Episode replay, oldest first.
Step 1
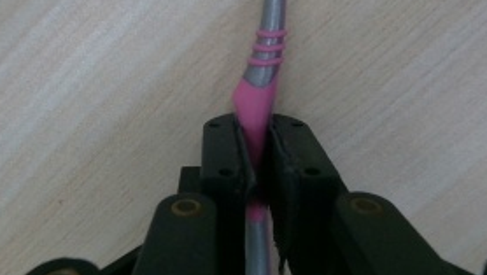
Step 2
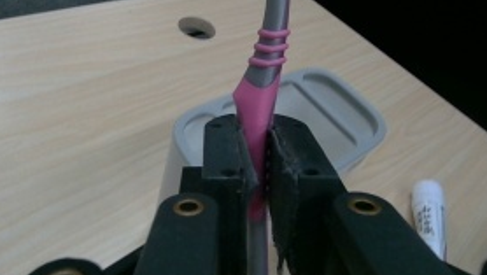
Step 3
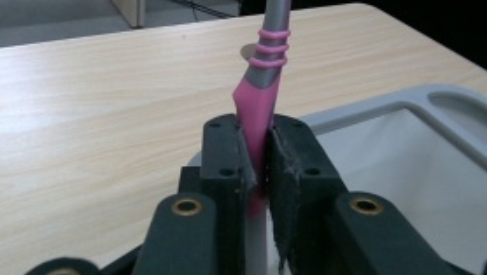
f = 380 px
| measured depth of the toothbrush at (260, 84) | 0.093m. |
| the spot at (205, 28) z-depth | 0.419m. |
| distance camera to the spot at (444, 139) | 0.164m. |
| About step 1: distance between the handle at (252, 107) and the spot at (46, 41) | 0.062m. |
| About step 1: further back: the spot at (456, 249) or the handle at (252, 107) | The spot at (456, 249). |
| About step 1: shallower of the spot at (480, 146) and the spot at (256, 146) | The spot at (256, 146). |
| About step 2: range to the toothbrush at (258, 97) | 0.094m. |
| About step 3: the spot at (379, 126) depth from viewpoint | 0.168m. |
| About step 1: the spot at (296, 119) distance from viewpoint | 0.101m. |
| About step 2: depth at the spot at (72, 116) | 0.334m. |
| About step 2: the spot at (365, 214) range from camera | 0.069m. |
